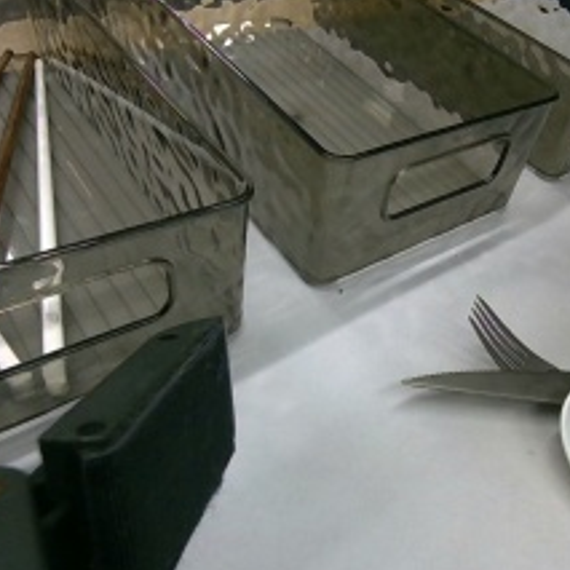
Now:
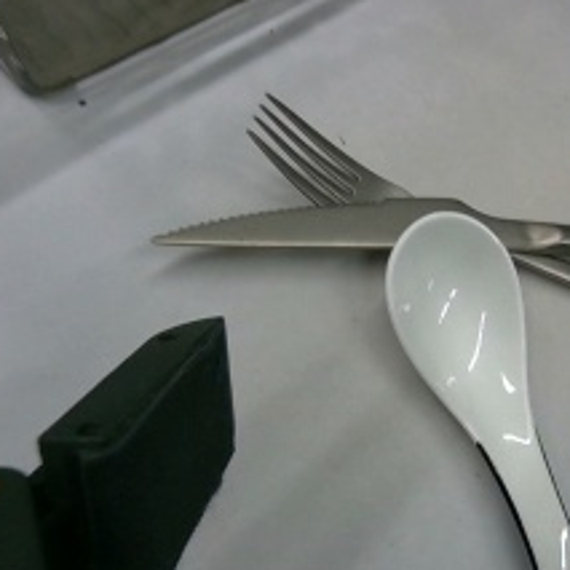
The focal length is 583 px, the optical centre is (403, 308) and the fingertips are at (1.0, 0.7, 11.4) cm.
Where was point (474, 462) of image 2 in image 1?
out of view
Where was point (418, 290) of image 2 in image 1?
out of view
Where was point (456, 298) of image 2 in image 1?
out of view
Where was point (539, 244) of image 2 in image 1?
out of view
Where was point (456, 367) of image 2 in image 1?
out of view
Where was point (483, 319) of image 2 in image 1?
out of view
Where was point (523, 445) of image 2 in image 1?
out of view
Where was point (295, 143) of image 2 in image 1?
[491, 328]
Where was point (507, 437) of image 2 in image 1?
out of view
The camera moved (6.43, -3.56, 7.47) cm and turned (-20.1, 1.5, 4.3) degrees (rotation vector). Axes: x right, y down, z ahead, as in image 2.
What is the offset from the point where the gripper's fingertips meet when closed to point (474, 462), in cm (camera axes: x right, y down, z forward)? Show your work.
In image 1: out of view, so can't triangulate
Depth by eye ≈ 17.2 cm
Right of the camera = (x - centre x) × depth / focal length = (474 - 403) × 17.2 / 583 = 2.1 cm
Down from the camera = (y - centre y) × depth / focal length = (462 - 308) × 17.2 / 583 = 4.5 cm
From the fingertips = (right, down, depth) - fingertips = (2.1, 4.5, 17.2) - (1.0, 0.7, 11.4) = (1.1, 3.8, 5.8) cm
Is that point where the fingertips would close? no
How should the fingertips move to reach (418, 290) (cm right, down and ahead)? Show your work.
In image 1: out of view, so can't triangulate
Depth by eye ≈ 17.2 cm
Right of the camera = (x - centre x) × depth / focal length = (418 - 403) × 17.2 / 583 = 0.4 cm
Down from the camera = (y - centre y) × depth / focal length = (290 - 308) × 17.2 / 583 = -0.5 cm
From the fingertips = (right, down, depth) - fingertips = (0.4, -0.5, 17.2) - (1.0, 0.7, 11.4) = (-0.6, -1.2, 5.8) cm
Is that point where the fingertips would close? no
